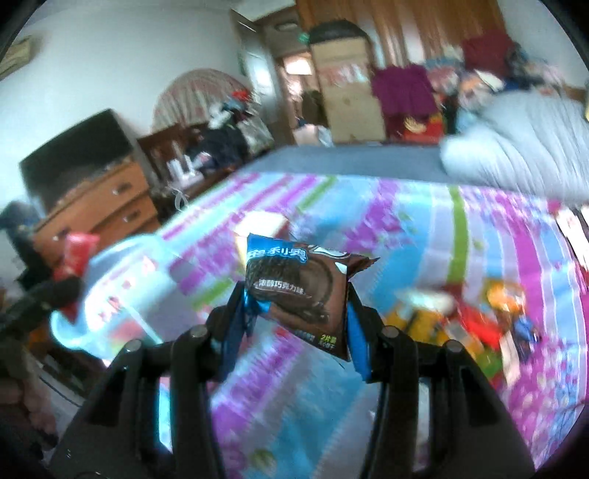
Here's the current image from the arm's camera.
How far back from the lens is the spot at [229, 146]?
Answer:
Close to 1804 millimeters.
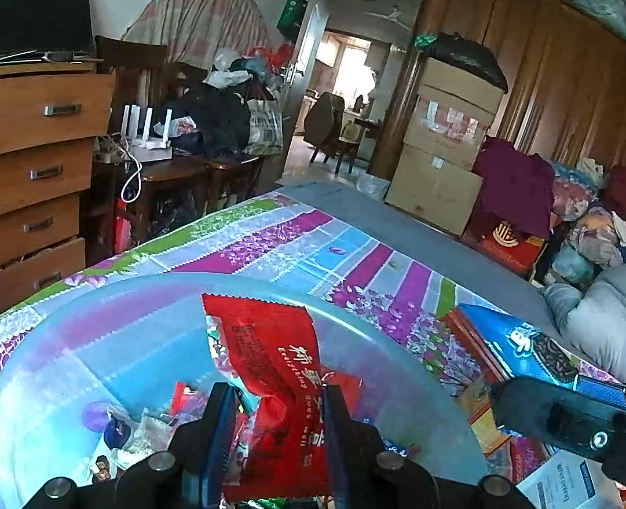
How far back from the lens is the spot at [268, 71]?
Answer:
Close to 1958 millimeters.
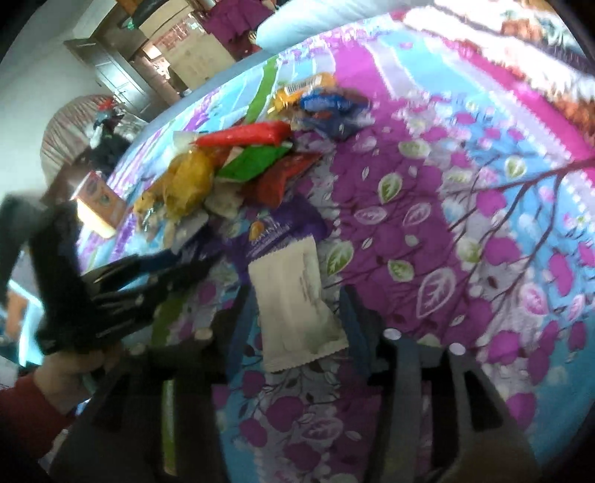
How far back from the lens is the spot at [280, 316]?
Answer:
Close to 133 millimeters.
